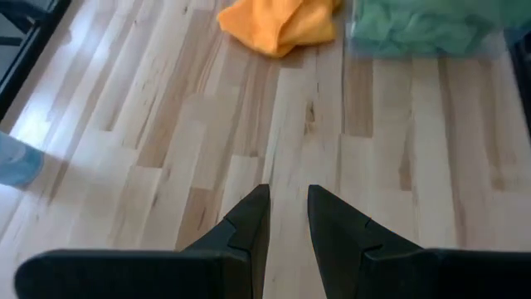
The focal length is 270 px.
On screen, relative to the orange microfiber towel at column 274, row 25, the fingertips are lower.
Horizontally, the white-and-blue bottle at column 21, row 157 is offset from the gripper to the left.
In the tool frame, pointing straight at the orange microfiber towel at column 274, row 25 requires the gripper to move up.
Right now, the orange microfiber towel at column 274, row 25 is 33.9 centimeters from the gripper tips.
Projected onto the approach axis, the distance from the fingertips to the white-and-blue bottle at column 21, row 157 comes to 21.7 centimeters.
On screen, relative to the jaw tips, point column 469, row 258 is lower.
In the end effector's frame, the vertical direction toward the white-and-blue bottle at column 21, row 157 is down.
